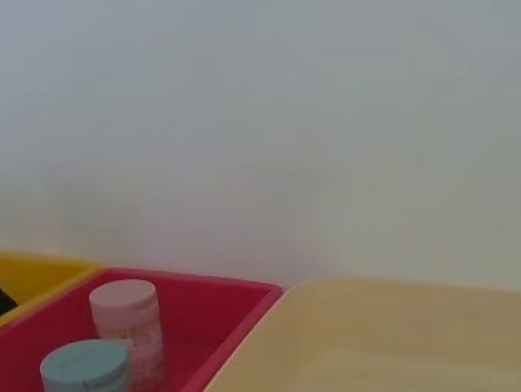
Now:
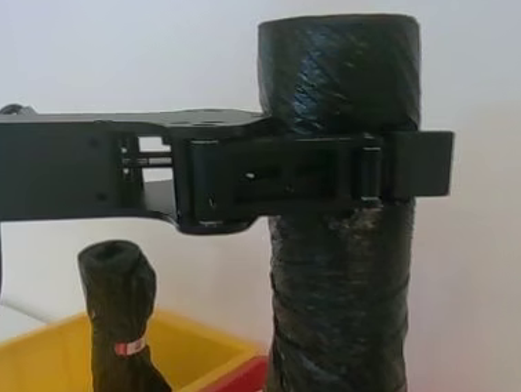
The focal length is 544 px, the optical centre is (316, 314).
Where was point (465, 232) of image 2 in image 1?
[251, 127]
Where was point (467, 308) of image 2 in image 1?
[266, 191]
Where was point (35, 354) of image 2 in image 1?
out of view
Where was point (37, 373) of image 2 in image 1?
out of view
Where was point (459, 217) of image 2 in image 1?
[245, 114]
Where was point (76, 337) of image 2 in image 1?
out of view
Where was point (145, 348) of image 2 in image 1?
out of view
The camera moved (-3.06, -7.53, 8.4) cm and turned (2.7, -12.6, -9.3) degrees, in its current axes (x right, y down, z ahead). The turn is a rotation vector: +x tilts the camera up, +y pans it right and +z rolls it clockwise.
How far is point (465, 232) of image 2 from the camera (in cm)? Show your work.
Same point in image 1: (251, 127)
Lens distortion: small
Without the rotation = (251, 127) rotated by (-2.7, 12.6, 9.3) degrees = (399, 156)
Disparity in y = 156 - 232 = -76 px
Pixels from centre = 156 - 314 = -158 px
Depth = (focal length × move down - pixels from centre × move ahead) / disparity = (544 × (-7.53) - (-158) × 8.4) / (-76) = (-4096.32 - (-1327.2)) / (-76) = -2769.12 / (-76) = 36.4 cm
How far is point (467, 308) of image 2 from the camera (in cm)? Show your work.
Same point in image 1: (266, 191)
Lens distortion: small
Without the rotation = (266, 191) rotated by (-2.7, 12.6, 9.3) degrees = (404, 220)
Disparity in y = 220 - 308 = -88 px
Pixels from centre = 220 - 314 = -94 px
Depth = (focal length × move down - pixels from centre × move ahead) / disparity = (544 × (-7.53) - (-94) × 8.4) / (-88) = (-4096.32 - (-789.6)) / (-88) = -3306.72 / (-88) = 37.6 cm
